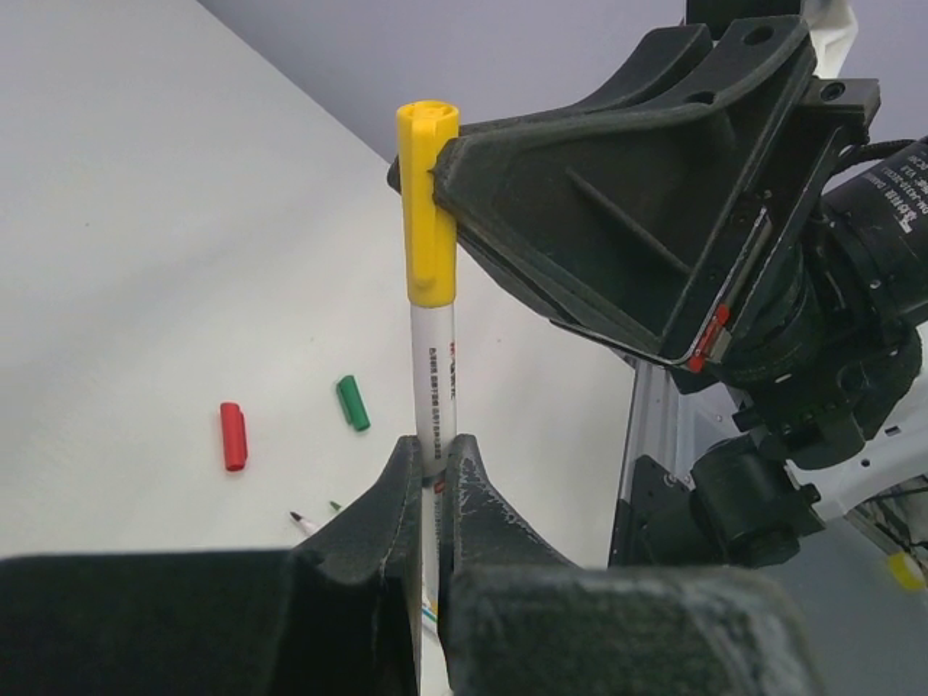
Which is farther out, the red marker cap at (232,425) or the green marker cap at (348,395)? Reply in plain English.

Looking at the red marker cap at (232,425) and the green marker cap at (348,395), the one further back is the green marker cap.

